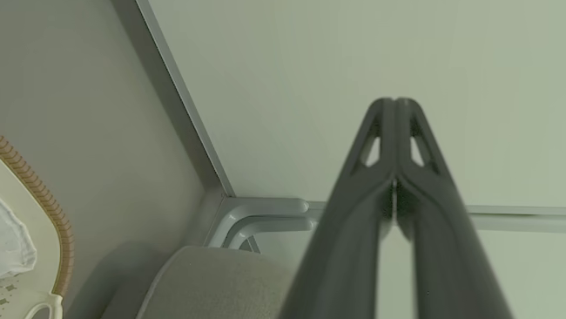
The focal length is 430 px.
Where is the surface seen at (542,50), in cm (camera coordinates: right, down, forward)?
(36.6, -14.9, 52.9)

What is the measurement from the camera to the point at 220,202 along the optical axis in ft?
3.460

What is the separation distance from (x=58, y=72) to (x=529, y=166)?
751mm

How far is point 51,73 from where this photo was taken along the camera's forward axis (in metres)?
0.631

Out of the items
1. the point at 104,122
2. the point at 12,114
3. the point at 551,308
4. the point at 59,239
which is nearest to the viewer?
the point at 59,239

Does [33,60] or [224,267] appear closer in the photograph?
[33,60]

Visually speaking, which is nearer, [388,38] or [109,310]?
[388,38]

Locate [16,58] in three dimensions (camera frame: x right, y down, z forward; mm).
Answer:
(-323, -126, 581)

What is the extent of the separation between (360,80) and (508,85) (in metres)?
0.233

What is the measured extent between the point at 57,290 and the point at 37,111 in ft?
0.812

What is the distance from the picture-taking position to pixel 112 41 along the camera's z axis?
0.727 metres

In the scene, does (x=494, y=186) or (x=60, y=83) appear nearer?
(x=60, y=83)

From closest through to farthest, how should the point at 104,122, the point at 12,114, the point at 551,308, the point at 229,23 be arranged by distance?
the point at 12,114 < the point at 229,23 < the point at 104,122 < the point at 551,308

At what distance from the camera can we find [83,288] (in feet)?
2.355

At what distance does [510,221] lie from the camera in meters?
0.799

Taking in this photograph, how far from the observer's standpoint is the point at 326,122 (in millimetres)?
751

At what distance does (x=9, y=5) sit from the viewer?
0.562 m

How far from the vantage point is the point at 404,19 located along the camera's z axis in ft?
1.855

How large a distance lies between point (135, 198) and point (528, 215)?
2.369 ft

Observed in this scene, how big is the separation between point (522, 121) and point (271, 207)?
1.804 feet

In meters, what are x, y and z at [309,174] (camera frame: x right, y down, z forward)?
(0.055, 0.029, 0.864)

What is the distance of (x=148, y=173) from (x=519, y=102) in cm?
65.0

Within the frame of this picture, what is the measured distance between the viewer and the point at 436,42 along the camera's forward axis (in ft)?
1.885
